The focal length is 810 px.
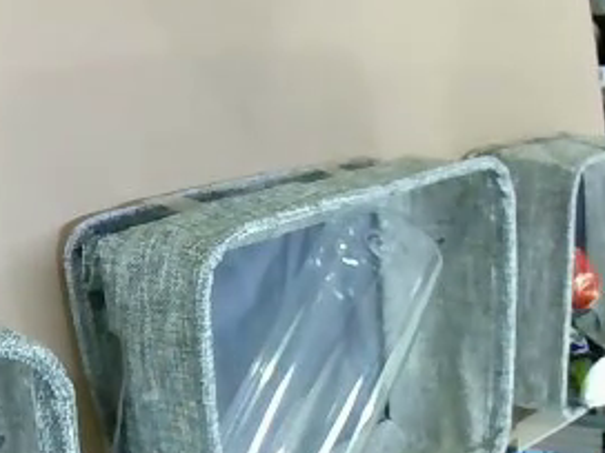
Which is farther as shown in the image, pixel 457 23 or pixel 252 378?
pixel 457 23

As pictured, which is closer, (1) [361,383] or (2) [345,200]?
(2) [345,200]

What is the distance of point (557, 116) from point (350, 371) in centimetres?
42.3

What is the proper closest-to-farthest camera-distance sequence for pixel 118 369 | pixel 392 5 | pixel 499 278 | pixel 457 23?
pixel 118 369
pixel 499 278
pixel 392 5
pixel 457 23

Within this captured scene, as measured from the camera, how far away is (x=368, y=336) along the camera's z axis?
571 mm

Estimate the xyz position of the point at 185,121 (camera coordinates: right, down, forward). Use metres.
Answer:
(-0.066, -0.062, 0.462)

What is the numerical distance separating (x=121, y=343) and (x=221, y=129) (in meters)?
0.160

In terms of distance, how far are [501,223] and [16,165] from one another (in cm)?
31.8

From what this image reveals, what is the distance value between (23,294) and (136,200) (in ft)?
0.281

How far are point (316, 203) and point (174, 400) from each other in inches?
4.56

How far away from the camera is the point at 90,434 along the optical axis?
40.3 cm

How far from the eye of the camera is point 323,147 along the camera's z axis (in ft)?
1.806

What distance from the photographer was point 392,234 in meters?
0.577

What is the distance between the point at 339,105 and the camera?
563mm

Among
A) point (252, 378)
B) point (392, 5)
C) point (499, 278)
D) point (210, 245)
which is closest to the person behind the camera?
point (210, 245)

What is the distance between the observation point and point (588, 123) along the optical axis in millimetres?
893

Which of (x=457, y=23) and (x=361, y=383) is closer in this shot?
(x=361, y=383)

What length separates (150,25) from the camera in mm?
444

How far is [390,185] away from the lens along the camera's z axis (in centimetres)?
43.2

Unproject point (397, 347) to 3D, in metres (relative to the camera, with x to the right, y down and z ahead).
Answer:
(0.071, 0.088, 0.590)

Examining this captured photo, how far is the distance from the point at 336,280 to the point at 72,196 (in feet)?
0.677

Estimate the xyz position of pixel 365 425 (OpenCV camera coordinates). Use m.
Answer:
(0.048, 0.142, 0.570)

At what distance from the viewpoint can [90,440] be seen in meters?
0.402
